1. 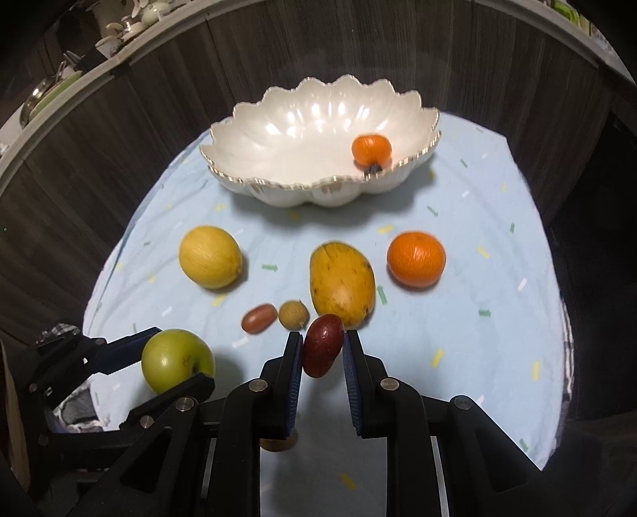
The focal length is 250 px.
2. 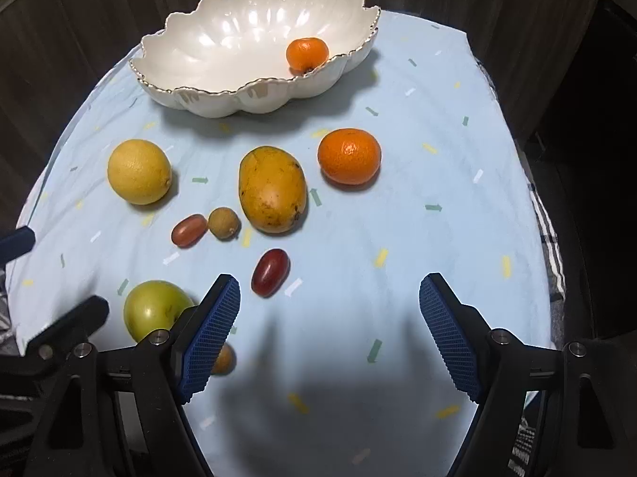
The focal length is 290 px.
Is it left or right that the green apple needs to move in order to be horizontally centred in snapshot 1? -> right
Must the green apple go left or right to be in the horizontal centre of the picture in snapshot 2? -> right
